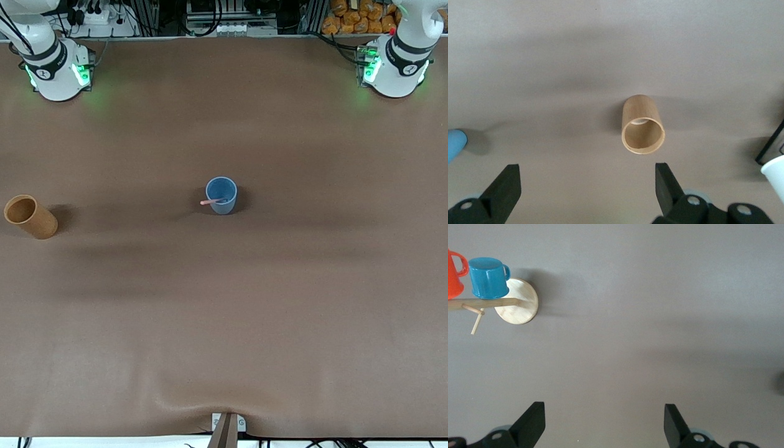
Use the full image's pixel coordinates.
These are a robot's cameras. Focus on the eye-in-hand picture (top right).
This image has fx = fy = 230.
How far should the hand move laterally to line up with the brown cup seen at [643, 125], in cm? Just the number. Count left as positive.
-10.6
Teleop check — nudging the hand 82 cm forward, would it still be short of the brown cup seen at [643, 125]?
Nope
